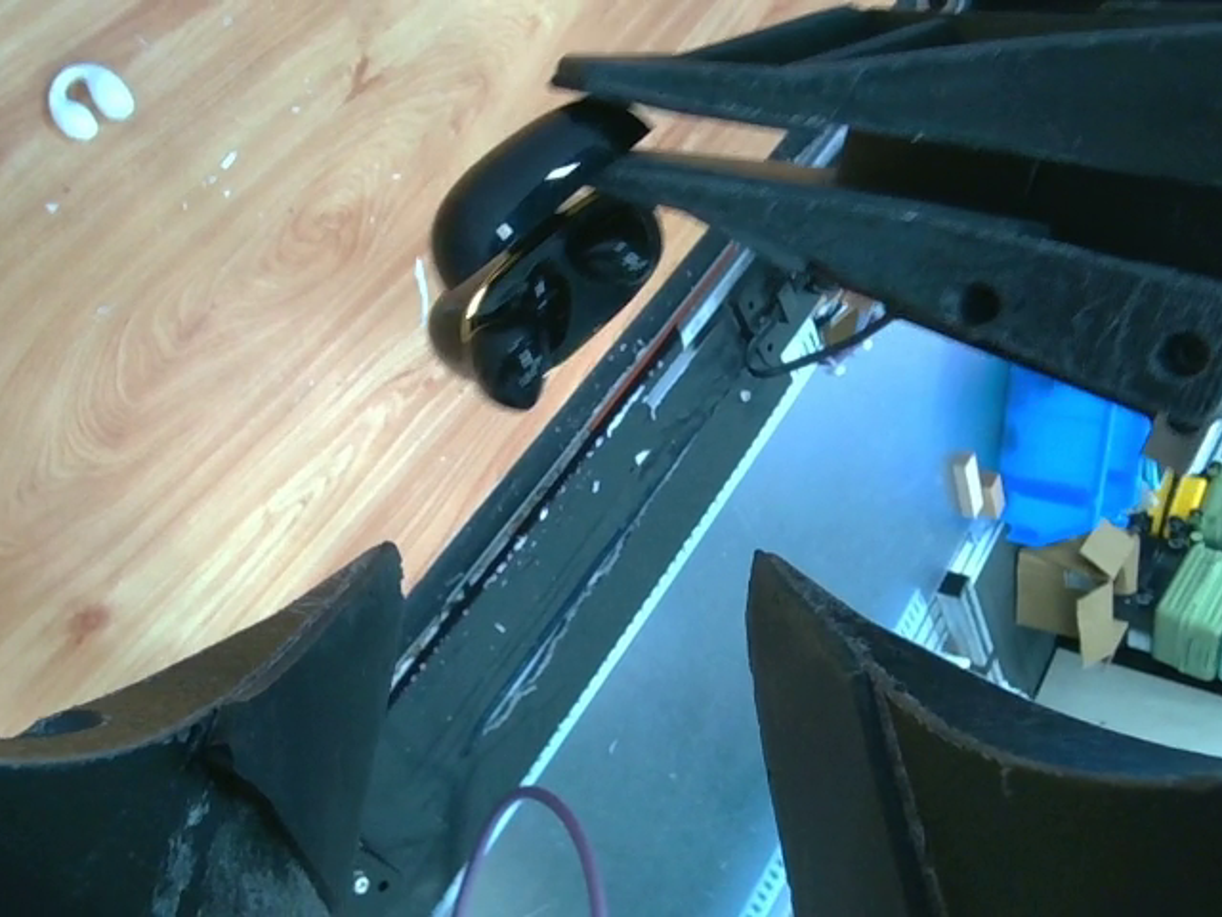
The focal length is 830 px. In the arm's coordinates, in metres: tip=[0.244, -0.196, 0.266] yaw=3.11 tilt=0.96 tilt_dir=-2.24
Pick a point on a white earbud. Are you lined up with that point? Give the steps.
White earbud: at (107, 90)
Spot straight below the gripper: (166, 422)
Gap right in the picture ≈ -0.016 m
Gap up in the picture ≈ 0.125 m
Picture right, in the arm's axes = (cos(yaw), sin(yaw)) = (cos(3.11), sin(3.11)) = (-1.000, 0.032)
Picture up, in the arm's axes = (-sin(yaw), cos(yaw)) = (-0.032, -1.000)
Move = gap right × picture right + gap up × picture up = -0.016 × (-1.000, 0.032) + 0.125 × (-0.032, -1.000) = (0.012, -0.126) m
New position = tip + move = (0.244, -0.196) + (0.012, -0.126) = (0.256, -0.322) m
Distance to move = √(0.012² + (-0.126)²) = 0.127 m
Lined up (within 0.02 m)? 0.127 ≥ 0.02, so no
